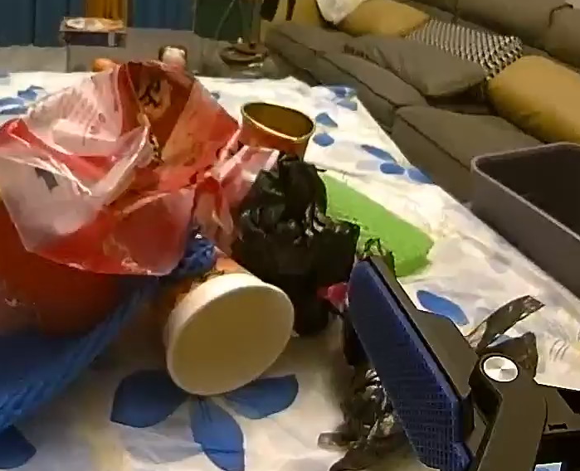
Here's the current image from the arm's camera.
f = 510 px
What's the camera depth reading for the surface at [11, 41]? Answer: Roughly 276.2 centimetres.
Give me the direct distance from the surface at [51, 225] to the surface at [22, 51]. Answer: Roughly 314.3 centimetres.
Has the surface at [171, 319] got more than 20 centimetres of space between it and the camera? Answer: Yes.
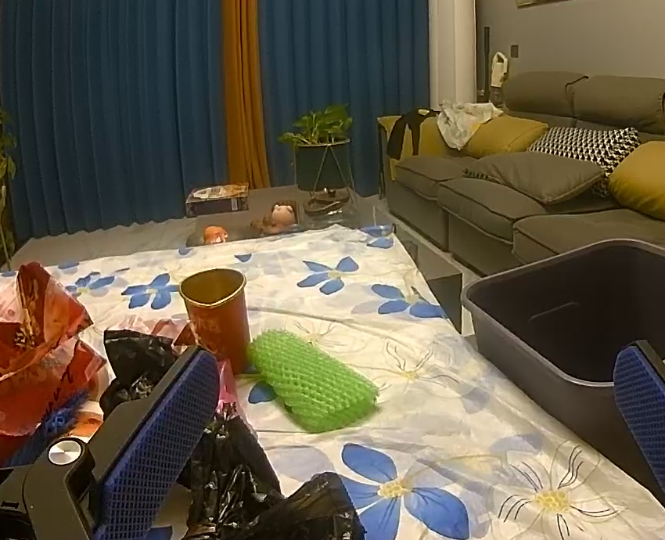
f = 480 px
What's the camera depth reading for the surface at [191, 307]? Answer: Roughly 39.9 centimetres.
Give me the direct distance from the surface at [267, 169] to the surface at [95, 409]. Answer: Roughly 324.0 centimetres.
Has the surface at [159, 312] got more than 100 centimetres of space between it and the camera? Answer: No.
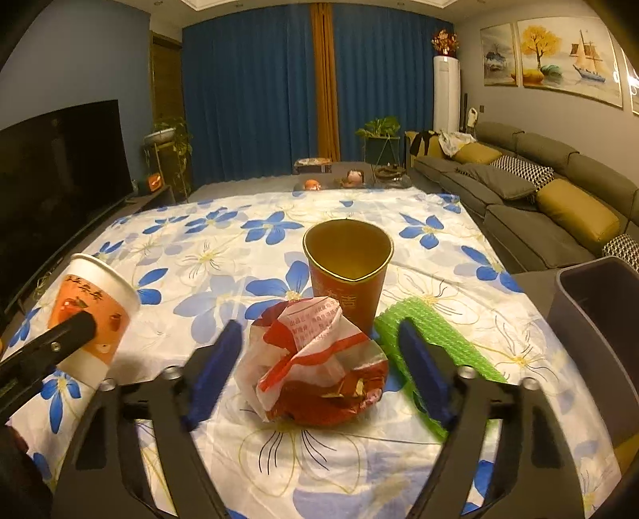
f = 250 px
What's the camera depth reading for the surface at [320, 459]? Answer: Roughly 11.6 centimetres.
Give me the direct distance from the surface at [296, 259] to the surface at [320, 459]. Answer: Roughly 22.2 centimetres.
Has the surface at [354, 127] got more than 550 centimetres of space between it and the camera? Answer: No.
